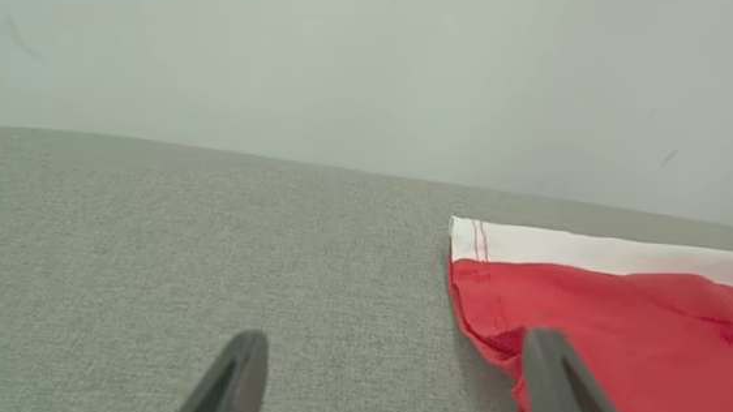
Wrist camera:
### I want to know how far point [386, 5] is from the camera.
A) 0.976 m B) 0.559 m
B)

### Range to point [703, 408]?
A) 1.092 m B) 0.226 m C) 0.497 m D) 0.103 m
B)

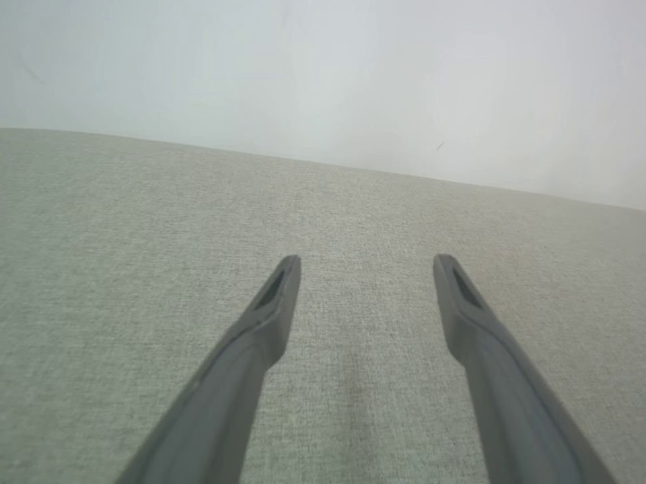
### I want to know how far point [607, 391] is from the camera.
A) 0.299 m B) 0.163 m
B)

### Range to point [625, 365]?
A) 0.178 m B) 0.086 m
A)

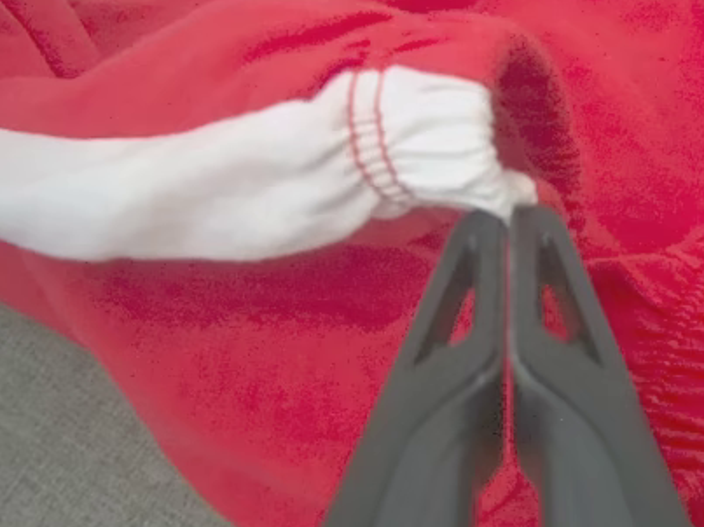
### I want to know how far point [112, 513] is from the camera.
A) 0.115 m B) 0.196 m
B)

### Range to point [128, 157]?
A) 0.138 m B) 0.093 m
A)

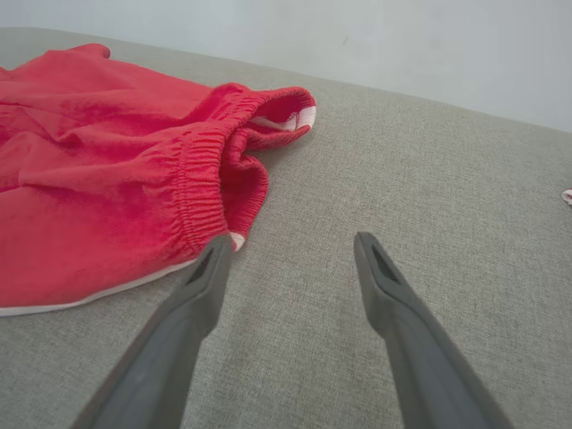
### I want to know how far the garment at [90, 185] is from the camera.
A) 0.116 m B) 0.175 m C) 0.395 m D) 0.263 m
B)

### Range to point [110, 268]?
A) 0.241 m B) 0.367 m C) 0.159 m
C)

